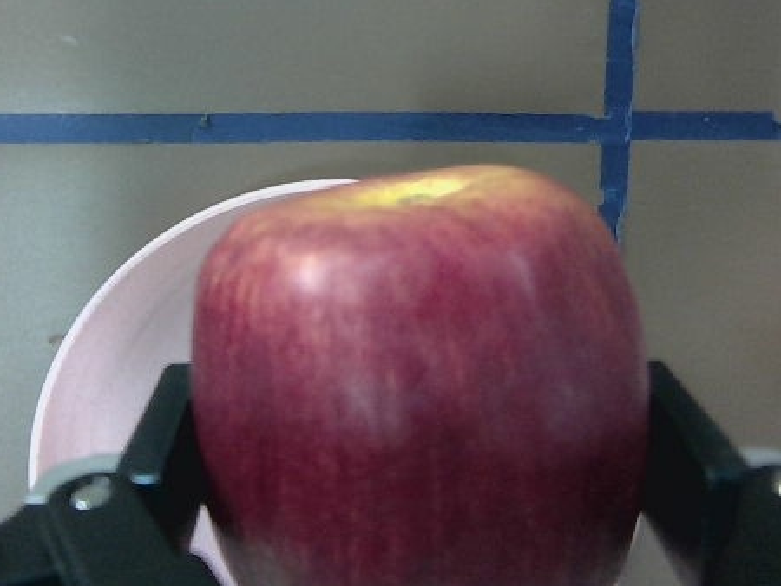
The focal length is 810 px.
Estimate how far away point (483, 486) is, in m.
0.113
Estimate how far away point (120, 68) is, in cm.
26.4
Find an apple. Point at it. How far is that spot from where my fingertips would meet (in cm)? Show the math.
Where the fingertips would meet: at (412, 396), depth ~ 15.9 cm
Apple: at (422, 375), depth ~ 11.2 cm
Ahead = object depth - fingertip depth = 11.2 - 15.9 = -4.7 cm
Right of the fingertips ~ -0.2 cm
Down from the fingertips ~ -1.4 cm
Straight-line distance = sqrt(ahead**2 + right**2 + down**2) = sqrt((-4.7)**2 + (-0.2)**2 + (-1.4)**2) = 4.9 cm
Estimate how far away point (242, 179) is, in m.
0.270
